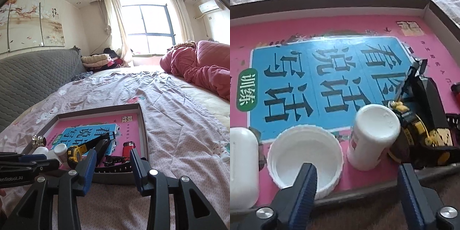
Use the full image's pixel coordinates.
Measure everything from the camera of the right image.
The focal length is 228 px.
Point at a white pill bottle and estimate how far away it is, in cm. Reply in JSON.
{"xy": [371, 135], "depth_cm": 12.6}
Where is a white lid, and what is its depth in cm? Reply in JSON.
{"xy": [303, 156], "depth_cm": 14.8}
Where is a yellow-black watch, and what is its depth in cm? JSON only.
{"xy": [418, 130], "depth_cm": 13.6}
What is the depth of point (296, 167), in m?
0.143
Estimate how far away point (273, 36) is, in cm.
23.4
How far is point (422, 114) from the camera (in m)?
0.175
